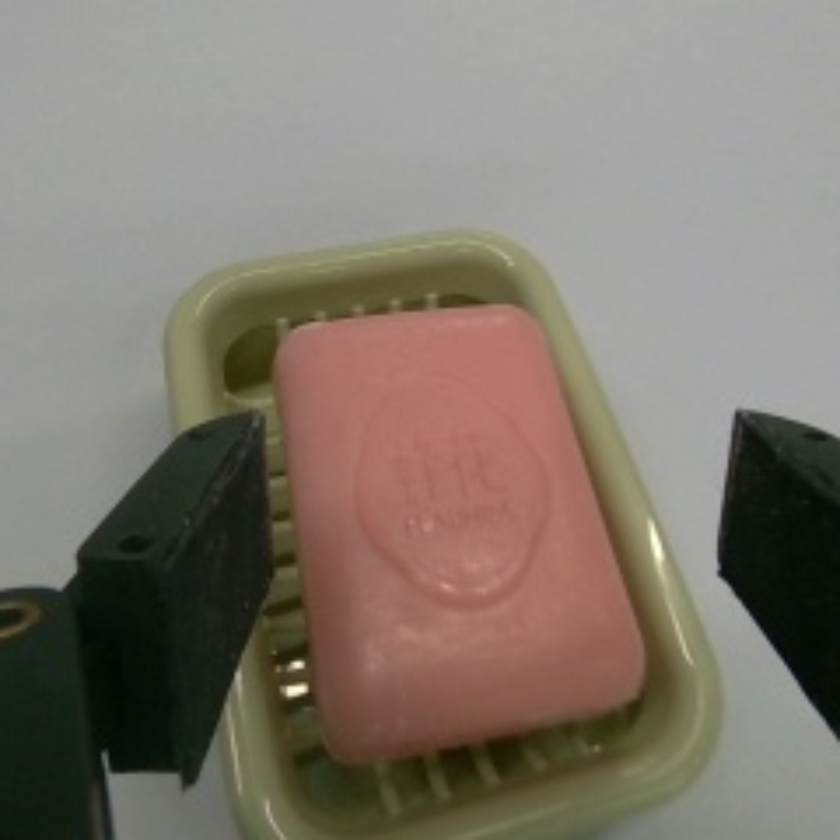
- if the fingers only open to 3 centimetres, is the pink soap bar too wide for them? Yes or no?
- yes
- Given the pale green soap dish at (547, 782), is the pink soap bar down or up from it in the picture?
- up
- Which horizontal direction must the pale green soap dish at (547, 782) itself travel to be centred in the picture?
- left
